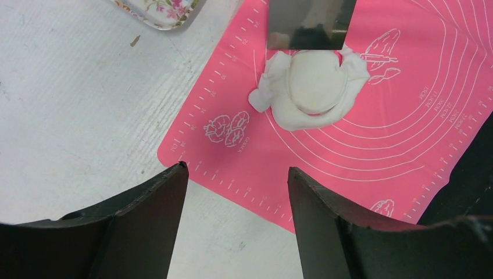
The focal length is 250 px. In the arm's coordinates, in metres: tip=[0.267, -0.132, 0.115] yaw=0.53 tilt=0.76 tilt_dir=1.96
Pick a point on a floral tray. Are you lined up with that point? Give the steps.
Floral tray: at (163, 14)
Where the gripper would land if lowered vertically: (226, 145)
Error right in the image ≈ -0.057 m
Error up in the image ≈ 0.122 m
Image right, in the arm's axes = (cos(yaw), sin(yaw)) = (cos(0.53), sin(0.53)) = (0.863, 0.506)
Image up, in the arm's axes = (-sin(yaw), cos(yaw)) = (-0.506, 0.863)
Move = error right × image right + error up × image up = -0.057 × (0.863, 0.506) + 0.122 × (-0.506, 0.863) = (-0.111, 0.076) m
Target = tip + move = (0.267, -0.132) + (-0.111, 0.076) = (0.156, -0.056) m
Distance to move = √((-0.111)² + 0.076²) = 0.135 m
Lined up (within 0.02 m)? 0.135 ≥ 0.02, so no
